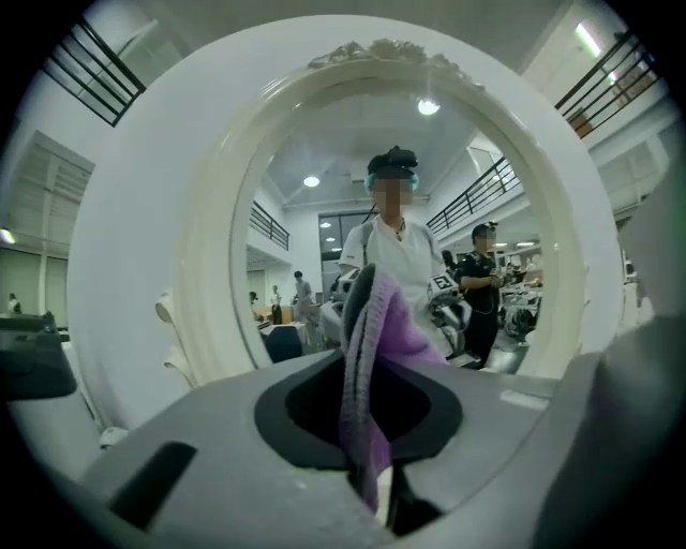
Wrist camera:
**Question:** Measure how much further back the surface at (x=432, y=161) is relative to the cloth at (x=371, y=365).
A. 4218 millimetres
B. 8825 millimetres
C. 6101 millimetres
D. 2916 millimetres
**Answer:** A.

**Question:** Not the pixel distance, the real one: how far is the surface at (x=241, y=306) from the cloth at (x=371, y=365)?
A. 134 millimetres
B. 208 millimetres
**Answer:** A.

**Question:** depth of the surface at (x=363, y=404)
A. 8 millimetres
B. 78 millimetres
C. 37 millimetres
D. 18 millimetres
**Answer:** B.

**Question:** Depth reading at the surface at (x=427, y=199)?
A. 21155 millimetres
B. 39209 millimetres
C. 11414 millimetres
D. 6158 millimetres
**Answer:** D.

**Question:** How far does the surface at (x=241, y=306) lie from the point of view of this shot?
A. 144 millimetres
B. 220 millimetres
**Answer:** A.

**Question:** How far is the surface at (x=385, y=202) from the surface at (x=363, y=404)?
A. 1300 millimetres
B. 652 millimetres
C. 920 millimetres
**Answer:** B.

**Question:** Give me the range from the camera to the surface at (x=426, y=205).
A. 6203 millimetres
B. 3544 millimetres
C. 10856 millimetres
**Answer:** A.

